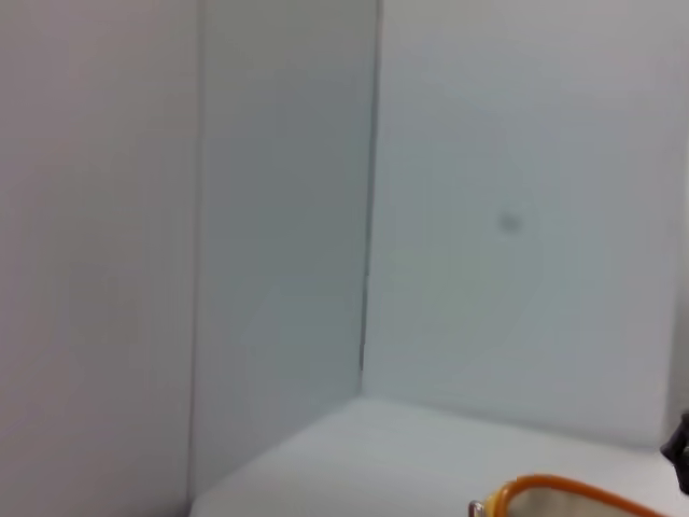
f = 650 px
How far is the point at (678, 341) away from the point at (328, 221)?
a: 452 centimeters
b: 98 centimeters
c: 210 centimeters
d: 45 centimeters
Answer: d
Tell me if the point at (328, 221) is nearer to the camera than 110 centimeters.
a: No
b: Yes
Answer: b
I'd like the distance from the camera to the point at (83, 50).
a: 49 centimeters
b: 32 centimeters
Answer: a
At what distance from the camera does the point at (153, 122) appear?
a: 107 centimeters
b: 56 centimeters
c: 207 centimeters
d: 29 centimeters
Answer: b
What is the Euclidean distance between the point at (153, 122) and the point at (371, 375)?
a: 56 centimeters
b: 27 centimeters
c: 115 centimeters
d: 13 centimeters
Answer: a
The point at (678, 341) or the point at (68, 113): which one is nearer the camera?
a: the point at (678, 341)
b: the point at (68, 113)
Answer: b
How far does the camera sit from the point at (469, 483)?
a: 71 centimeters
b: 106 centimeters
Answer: a
